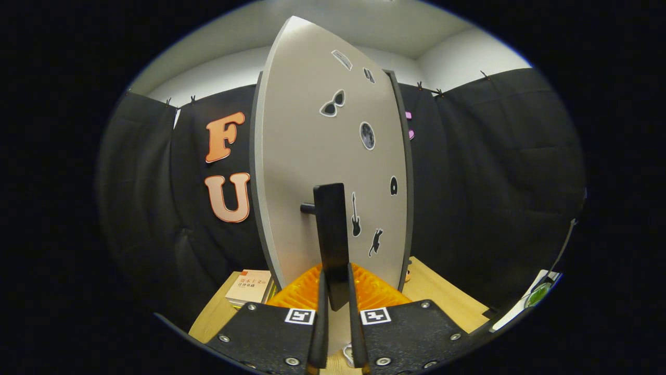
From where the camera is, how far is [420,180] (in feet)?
3.168

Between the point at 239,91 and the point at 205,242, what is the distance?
1.035 m

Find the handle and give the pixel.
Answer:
[332,234]

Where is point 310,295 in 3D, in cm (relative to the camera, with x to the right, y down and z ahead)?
(-1.9, 7.8, 9.5)

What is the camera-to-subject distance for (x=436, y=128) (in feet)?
3.137

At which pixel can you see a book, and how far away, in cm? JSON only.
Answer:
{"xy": [250, 286], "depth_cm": 52.6}

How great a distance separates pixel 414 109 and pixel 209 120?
131.2 cm

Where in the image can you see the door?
(307, 156)

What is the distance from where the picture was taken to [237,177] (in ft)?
2.388

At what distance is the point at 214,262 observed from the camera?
75.8 cm

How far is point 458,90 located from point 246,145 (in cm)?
147.5

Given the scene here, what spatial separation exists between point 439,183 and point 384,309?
1117 mm

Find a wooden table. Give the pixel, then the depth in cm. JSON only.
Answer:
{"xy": [442, 297], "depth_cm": 49.1}

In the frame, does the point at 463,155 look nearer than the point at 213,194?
No

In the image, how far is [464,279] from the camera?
0.856m

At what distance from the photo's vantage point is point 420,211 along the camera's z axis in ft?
3.192

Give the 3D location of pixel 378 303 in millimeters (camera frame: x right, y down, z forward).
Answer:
(25, 77, 81)

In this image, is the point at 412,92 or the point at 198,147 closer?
the point at 198,147

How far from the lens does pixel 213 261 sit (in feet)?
2.479

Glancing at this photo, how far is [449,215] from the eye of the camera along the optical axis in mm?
982

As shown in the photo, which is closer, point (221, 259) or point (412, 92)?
point (221, 259)
